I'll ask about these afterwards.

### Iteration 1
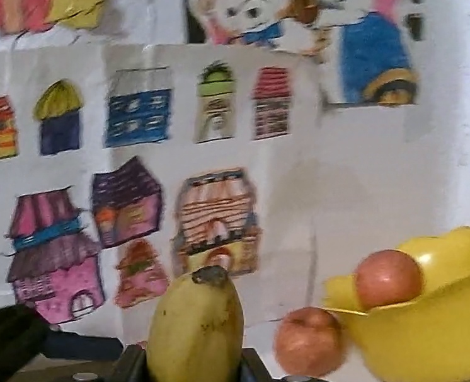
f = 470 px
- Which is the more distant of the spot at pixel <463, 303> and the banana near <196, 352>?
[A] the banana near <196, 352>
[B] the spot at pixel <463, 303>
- [B]
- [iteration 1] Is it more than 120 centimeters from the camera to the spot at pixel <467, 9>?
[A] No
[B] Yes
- [A]

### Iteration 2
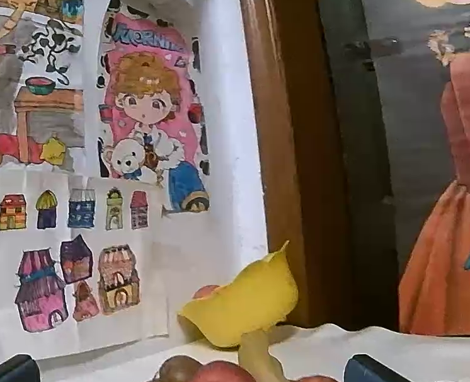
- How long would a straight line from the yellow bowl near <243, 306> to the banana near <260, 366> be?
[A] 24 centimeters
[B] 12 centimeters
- [A]
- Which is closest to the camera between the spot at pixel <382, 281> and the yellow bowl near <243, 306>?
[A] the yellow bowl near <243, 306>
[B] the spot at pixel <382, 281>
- [A]
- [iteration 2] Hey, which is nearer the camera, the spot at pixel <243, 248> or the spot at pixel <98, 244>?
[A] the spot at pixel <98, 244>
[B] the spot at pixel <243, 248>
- [A]
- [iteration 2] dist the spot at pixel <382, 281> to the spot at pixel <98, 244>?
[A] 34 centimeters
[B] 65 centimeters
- [B]
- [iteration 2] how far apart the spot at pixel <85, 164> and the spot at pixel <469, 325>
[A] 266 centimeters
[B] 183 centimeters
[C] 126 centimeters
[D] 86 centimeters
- [D]
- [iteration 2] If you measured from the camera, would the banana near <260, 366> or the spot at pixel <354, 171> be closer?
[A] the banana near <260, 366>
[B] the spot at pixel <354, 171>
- [A]
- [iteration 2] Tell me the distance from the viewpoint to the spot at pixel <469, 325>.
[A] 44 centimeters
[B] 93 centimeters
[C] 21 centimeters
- [B]
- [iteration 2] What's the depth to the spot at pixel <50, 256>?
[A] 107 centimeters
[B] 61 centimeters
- [B]
